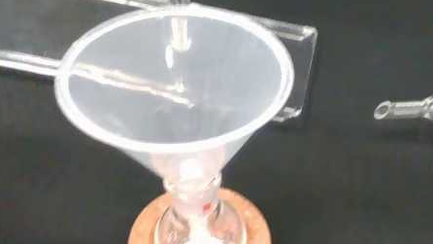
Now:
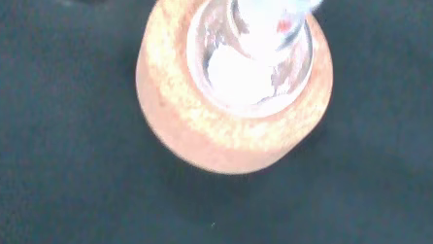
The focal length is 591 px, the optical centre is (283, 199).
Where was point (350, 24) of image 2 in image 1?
[323, 196]
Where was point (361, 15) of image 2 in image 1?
[330, 187]
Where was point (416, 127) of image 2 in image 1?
out of view
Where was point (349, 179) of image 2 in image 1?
out of view
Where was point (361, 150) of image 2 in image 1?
out of view
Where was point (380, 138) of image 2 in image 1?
out of view
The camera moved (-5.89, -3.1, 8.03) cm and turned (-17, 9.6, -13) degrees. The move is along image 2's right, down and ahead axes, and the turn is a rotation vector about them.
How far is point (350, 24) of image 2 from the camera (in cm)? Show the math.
In image 1: (323, 196)
Lens distortion: small
Without the rotation = (323, 196) rotated by (17, -9.6, 13) degrees = (244, 14)
Shift in x = 244 − 350 = -106 px
Pixels from centre = 244 − 283 = -39 px
Depth = (focal length × move right − pixels from centre × move ahead) ÷ shift = (591 × (-5.89) − (-39) × 8.03) ÷ (-106) = (-3480.99 − (-313.17)) ÷ (-106) = -3167.82 ÷ (-106) = 29.9 cm
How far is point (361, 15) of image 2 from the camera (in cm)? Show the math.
In image 1: (330, 187)
Lens distortion: small
Without the rotation = (330, 187) rotated by (17, -9.6, 13) degrees = (253, 6)
Shift in x = 253 − 361 = -108 px
Pixels from centre = 253 − 283 = -30 px
Depth = (focal length × move right − pixels from centre × move ahead) ÷ shift = (591 × (-5.89) − (-30) × 8.03) ÷ (-108) = (-3480.99 − (-240.9)) ÷ (-108) = -3240.09 ÷ (-108) = 30.0 cm
